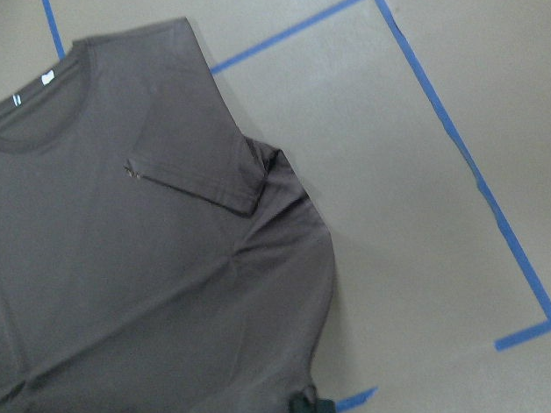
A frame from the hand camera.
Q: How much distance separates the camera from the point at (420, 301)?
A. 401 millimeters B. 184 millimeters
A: A
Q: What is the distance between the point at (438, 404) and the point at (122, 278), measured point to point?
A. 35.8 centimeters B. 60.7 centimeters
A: A
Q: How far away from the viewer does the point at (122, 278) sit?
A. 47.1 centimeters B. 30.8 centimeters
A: A
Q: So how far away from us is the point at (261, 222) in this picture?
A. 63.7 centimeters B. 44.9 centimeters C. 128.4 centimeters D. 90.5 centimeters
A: B
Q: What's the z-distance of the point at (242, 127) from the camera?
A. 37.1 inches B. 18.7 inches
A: B
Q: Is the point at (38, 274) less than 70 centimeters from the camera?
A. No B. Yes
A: B
